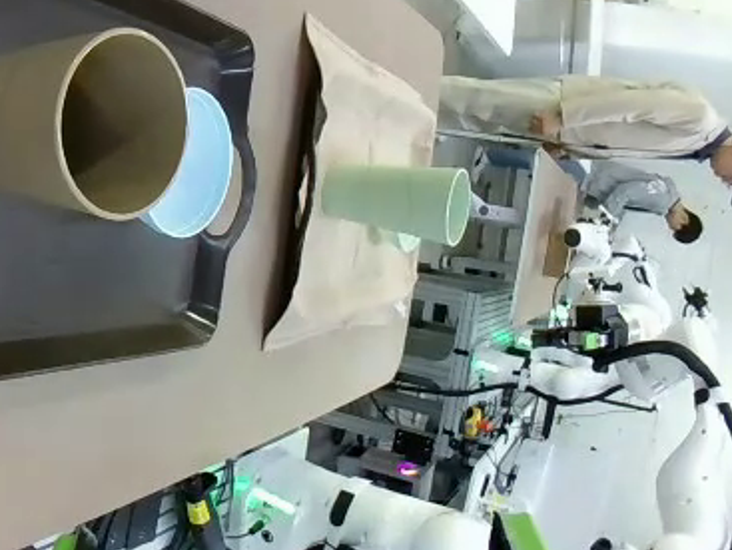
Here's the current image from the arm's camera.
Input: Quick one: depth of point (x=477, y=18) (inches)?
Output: ~55.2 in
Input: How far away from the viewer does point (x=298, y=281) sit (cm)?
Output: ~78.6 cm
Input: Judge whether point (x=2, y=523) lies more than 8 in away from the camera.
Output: yep
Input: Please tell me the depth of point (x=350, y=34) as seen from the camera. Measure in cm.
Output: ~85.7 cm
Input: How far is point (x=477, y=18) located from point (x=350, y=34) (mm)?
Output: ~640 mm
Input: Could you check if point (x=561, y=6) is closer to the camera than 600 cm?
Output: yep
